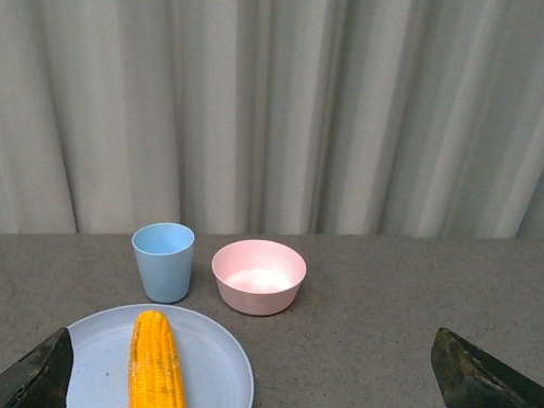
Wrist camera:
| offset from gripper axis to the corn (cm; count right and up as positive) | (-5.4, -23.0) |
